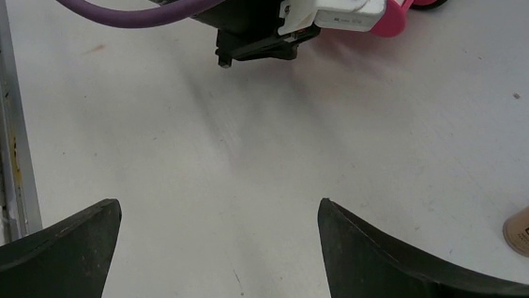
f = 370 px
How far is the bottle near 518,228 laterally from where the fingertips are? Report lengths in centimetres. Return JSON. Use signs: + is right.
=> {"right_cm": 22.6}
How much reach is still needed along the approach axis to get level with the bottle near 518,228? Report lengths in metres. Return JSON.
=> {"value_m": 0.062}
